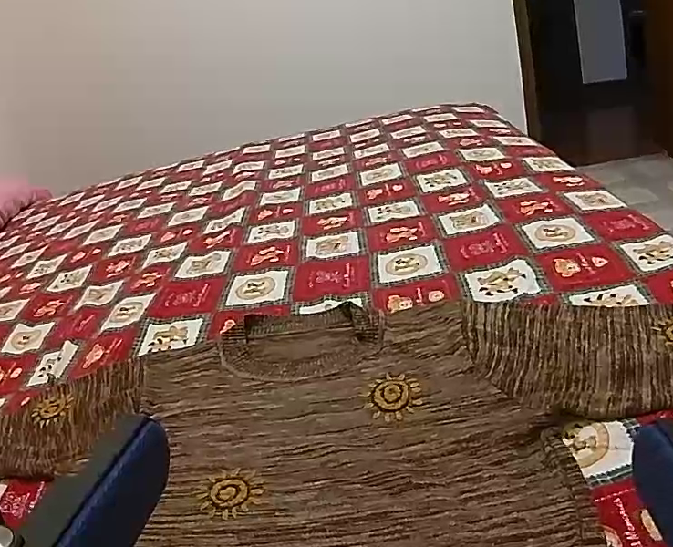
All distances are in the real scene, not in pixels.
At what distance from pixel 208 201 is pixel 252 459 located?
31.63 inches

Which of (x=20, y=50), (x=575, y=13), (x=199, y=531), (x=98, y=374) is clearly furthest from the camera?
(x=575, y=13)

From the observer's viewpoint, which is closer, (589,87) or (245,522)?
(245,522)

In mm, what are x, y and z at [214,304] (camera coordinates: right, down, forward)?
(-147, 37, 669)

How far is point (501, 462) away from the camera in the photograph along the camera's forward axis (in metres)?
0.340

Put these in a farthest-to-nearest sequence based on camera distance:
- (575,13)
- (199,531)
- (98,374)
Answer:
(575,13) → (98,374) → (199,531)

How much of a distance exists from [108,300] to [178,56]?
1675mm

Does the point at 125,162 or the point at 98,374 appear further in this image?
the point at 125,162

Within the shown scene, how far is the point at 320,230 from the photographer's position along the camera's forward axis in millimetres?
826

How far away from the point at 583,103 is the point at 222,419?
4012 mm

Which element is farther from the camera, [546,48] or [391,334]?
[546,48]

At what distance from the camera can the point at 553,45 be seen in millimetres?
3541

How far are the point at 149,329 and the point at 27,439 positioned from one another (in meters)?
0.212

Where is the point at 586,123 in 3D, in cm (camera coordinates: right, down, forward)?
(163.4, -99.2, 334.9)

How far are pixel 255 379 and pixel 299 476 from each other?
0.460ft

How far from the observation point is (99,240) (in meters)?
1.036

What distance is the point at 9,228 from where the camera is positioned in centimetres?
136.3

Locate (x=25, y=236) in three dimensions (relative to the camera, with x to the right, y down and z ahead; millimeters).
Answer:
(-777, -85, 1241)

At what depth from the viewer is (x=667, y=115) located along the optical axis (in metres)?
2.427

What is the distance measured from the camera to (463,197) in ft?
2.664

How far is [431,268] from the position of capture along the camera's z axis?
0.629 m

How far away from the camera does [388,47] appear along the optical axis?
2.204 metres

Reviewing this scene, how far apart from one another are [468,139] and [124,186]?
0.941m
